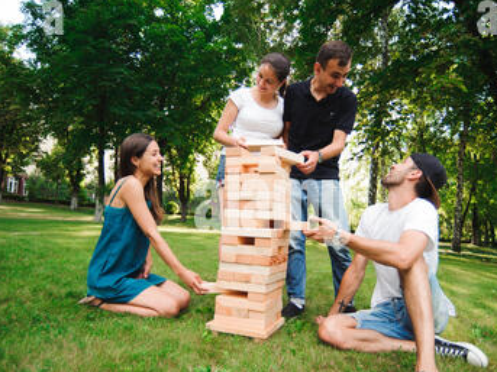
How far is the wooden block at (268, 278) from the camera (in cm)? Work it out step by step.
Edges: (250, 280), (285, 276)
Physical size: about 32.1 cm
Apparent size = sqrt((285 - 250)^2 + (280 - 276)^2) = 35 px
Focal length: about 300 px
Distance = focal length * physical size / apparent size = 300 * 32.1 / 35 = 275.1 cm
